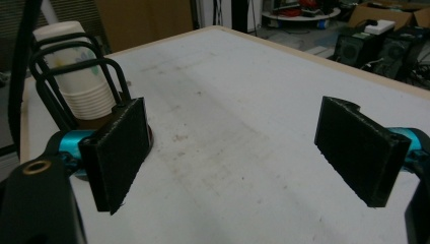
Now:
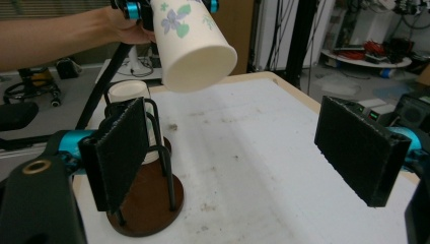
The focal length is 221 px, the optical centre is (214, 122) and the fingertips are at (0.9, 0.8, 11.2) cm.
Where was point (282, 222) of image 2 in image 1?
[256, 130]
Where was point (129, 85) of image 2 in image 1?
[57, 24]
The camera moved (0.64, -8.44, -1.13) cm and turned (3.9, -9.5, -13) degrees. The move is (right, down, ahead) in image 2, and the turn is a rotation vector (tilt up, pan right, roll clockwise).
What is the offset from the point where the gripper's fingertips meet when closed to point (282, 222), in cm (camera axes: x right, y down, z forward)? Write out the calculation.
Same point in image 1: (256, 130)
Lens distortion: small
Without the rotation = (256, 130) rotated by (-3.9, 9.5, 13) degrees = (291, 160)
Shift in y = 160 - 222 = -62 px
Pixels from centre = 160 - 122 = 38 px
Depth = (focal length × move down - pixels from centre × move ahead) / shift = (221 × (-8.44) - 38 × (-1.13)) / (-62) = (-1865.24 - (-42.94)) / (-62) = -1822.3 / (-62) = 29.4 cm
Right of the camera = (x - centre x) × depth / focal length = (282 - 214) × 29.4 / 221 = 9.0 cm
Down from the camera = (y - centre y) × depth / focal length = (222 - 122) × 29.4 / 221 = 13.3 cm
From the fingertips = (right, down, depth) - fingertips = (9.0, 13.3, 29.4) - (0.9, 0.8, 11.2) = (8.1, 12.5, 18.2) cm
Between the fingers? no
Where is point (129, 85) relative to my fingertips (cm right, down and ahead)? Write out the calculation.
Same point in image 1: (57, 24)
Lens distortion: small
Without the rotation = (57, 24) rotated by (-3.9, 9.5, 13) degrees = (131, 24)
Shift in y = 24 - 85 = -61 px
Pixels from centre = 24 - 122 = -98 px
Depth = (focal length × move down - pixels from centre × move ahead) / shift = (221 × (-8.44) - (-98) × (-1.13)) / (-61) = (-1865.24 - 110.74) / (-61) = -1975.98 / (-61) = 32.4 cm
Right of the camera = (x - centre x) × depth / focal length = (129 - 214) × 32.4 / 221 = -12.5 cm
Down from the camera = (y - centre y) × depth / focal length = (85 - 122) × 32.4 / 221 = -5.4 cm
From the fingertips = (right, down, depth) - fingertips = (-12.5, -5.4, 32.4) - (0.9, 0.8, 11.2) = (-13.4, -6.2, 21.2) cm
Between the fingers? no
